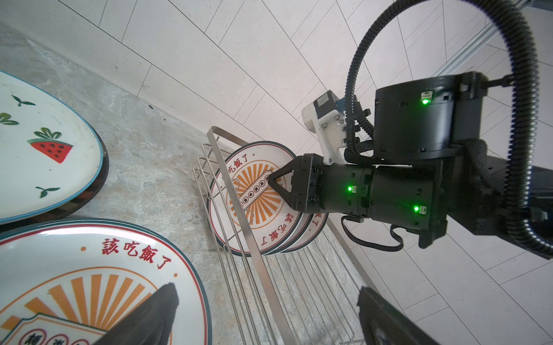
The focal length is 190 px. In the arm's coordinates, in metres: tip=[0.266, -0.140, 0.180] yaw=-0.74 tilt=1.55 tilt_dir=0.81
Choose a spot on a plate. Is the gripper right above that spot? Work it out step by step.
Plate: pixel (95, 266)
Going straight down, the gripper lands: below the picture
Error right in the picture: about -0.083 m
Error up in the picture: about 0.069 m
Picture right, in the arm's axes = (cos(yaw), sin(yaw)) = (cos(-0.74), sin(-0.74)) = (0.738, -0.674)
Picture up, in the arm's axes = (-sin(yaw), cos(yaw)) = (0.674, 0.738)
Move = error right * picture right + error up * picture up = -0.083 * (0.738, -0.674) + 0.069 * (0.674, 0.738) = (-0.015, 0.107) m
Goal = tip + move = (0.266, -0.140) + (-0.015, 0.107) = (0.251, -0.033) m
Length of the move = sqrt((-0.015)^2 + 0.107^2) = 0.108 m
Lined up (within 0.02 m)? 0.108 >= 0.02, so no
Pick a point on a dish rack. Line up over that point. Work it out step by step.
Dish rack: pixel (292, 292)
Going straight down, the gripper lands: below the picture
Error right in the picture: about 0.218 m
Error up in the picture: about 0.183 m
Picture right, in the arm's axes = (cos(yaw), sin(yaw)) = (cos(-0.74), sin(-0.74)) = (0.738, -0.674)
Picture up, in the arm's axes = (-sin(yaw), cos(yaw)) = (0.674, 0.738)
Move = error right * picture right + error up * picture up = 0.218 * (0.738, -0.674) + 0.183 * (0.674, 0.738) = (0.284, -0.012) m
Goal = tip + move = (0.266, -0.140) + (0.284, -0.012) = (0.550, -0.152) m
Length of the move = sqrt(0.284^2 + (-0.012)^2) = 0.284 m
Lined up before the move (within 0.02 m)? 0.284 >= 0.02, so no
